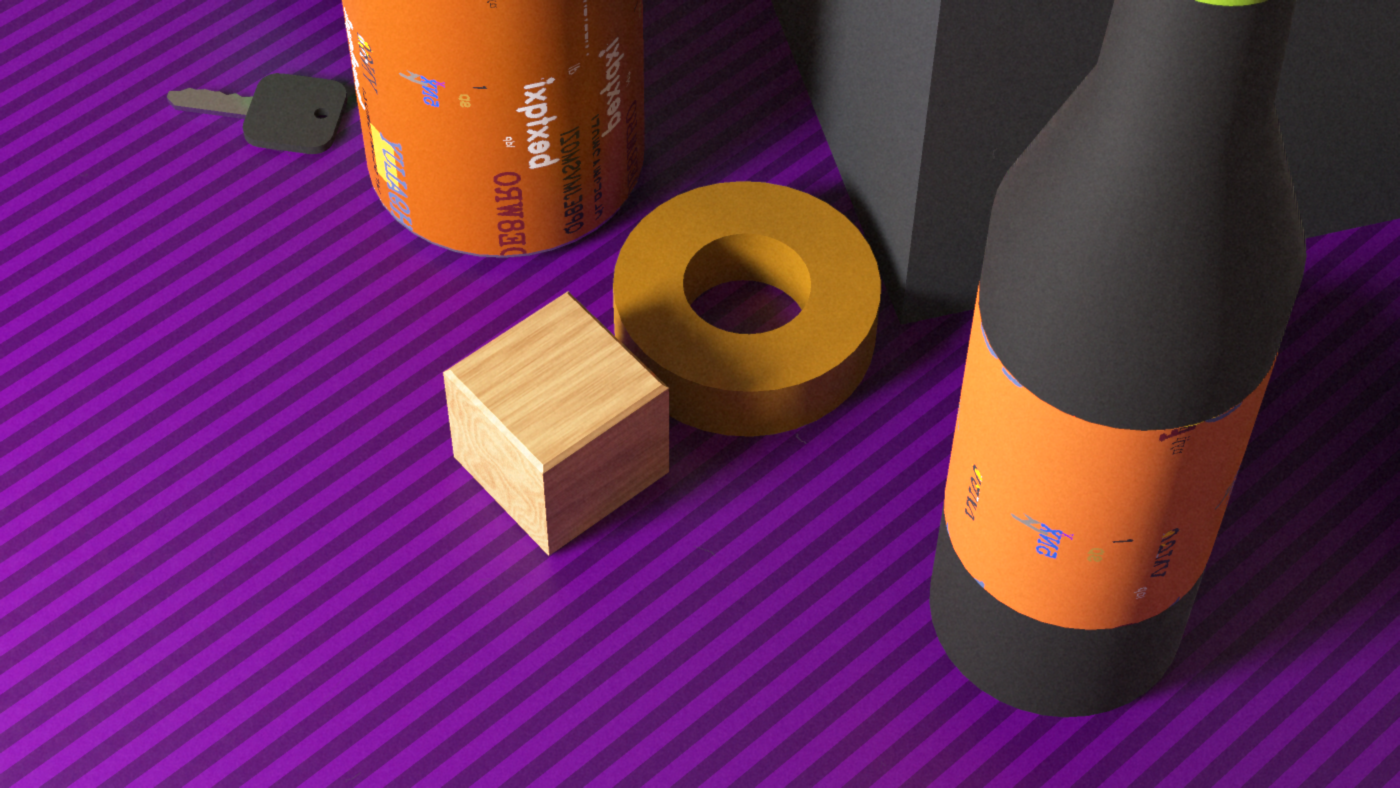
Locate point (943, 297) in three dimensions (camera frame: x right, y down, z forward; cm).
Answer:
(6.2, -2.5, 62.3)

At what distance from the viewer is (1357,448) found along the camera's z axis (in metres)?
0.61

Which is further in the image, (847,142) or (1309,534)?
(847,142)

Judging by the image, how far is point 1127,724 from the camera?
56.1 centimetres

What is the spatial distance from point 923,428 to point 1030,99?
0.293ft

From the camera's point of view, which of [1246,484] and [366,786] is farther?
[1246,484]

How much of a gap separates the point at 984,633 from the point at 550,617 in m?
0.10

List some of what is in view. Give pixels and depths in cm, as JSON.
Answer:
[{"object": "cube", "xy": [558, 421], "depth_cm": 56.3}]

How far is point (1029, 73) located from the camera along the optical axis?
56.1cm

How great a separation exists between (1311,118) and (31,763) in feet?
1.12

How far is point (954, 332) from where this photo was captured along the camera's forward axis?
0.63 meters

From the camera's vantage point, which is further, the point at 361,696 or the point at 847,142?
the point at 847,142

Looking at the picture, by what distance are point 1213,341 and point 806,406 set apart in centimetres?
16.8

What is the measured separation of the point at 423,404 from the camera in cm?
61.2

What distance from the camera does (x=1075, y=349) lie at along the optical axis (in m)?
0.46

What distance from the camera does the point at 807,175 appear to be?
657 millimetres

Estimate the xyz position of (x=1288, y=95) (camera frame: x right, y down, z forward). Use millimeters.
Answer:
(143, -72, 594)

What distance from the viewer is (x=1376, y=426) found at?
2.003 feet
